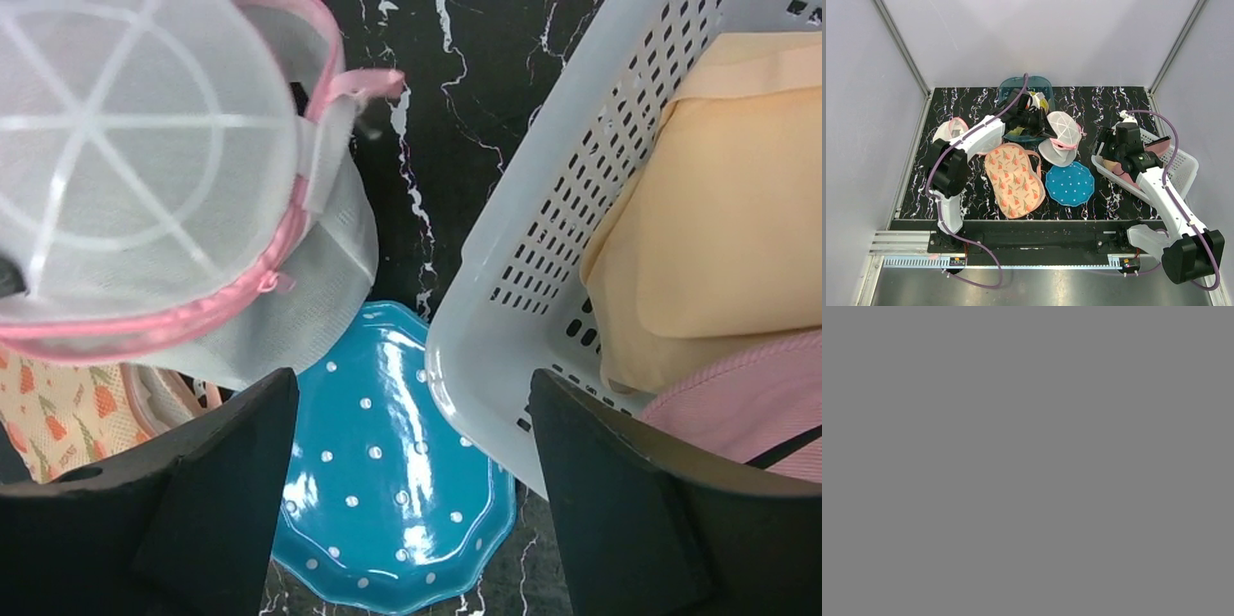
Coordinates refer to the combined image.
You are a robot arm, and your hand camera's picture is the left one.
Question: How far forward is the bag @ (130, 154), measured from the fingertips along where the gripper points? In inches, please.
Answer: Approx. 3.0 inches.

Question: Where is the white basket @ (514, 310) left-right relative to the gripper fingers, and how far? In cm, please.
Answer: Roughly 4.8 centimetres to the right for the white basket @ (514, 310).

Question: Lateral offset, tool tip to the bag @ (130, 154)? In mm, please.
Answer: Around 99 millimetres to the left.

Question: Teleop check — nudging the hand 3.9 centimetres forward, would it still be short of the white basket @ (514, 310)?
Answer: Yep

